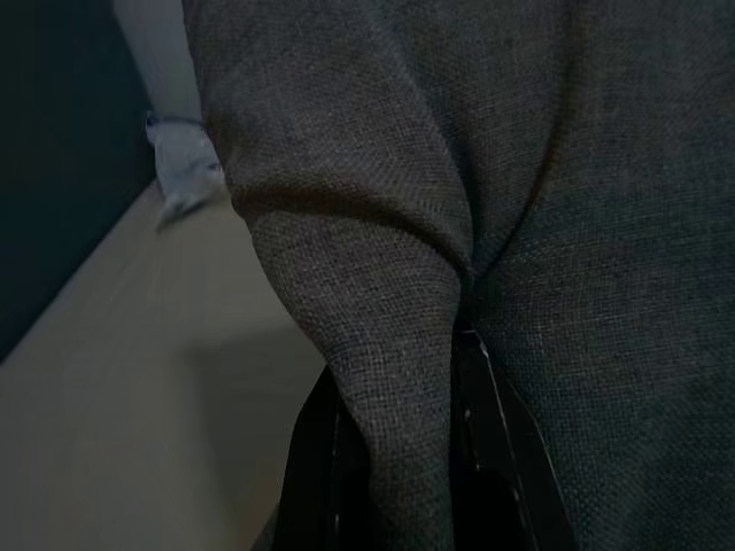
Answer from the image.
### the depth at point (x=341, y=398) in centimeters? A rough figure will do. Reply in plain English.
7 centimeters, roughly.

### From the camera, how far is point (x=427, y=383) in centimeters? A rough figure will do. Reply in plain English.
7 centimeters or so.

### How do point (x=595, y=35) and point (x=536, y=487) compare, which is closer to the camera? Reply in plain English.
Point (x=536, y=487) is closer.

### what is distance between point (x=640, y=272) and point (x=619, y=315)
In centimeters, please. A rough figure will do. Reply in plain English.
Looks like 1 centimeter.

